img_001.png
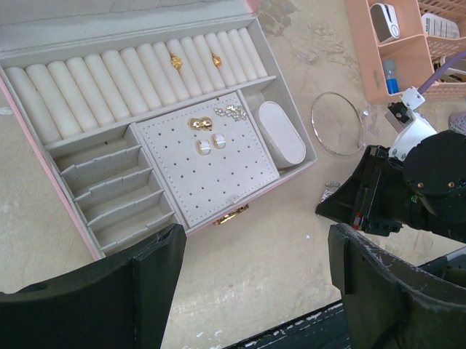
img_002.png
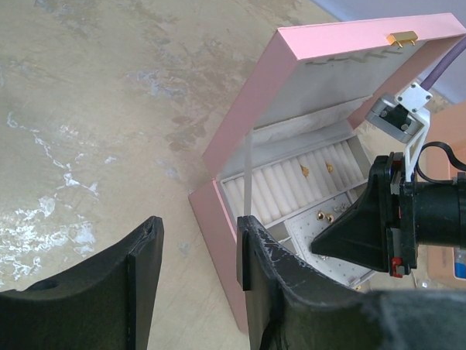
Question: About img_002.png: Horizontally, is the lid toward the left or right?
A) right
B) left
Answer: A

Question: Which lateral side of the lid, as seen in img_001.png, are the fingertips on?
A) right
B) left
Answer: A

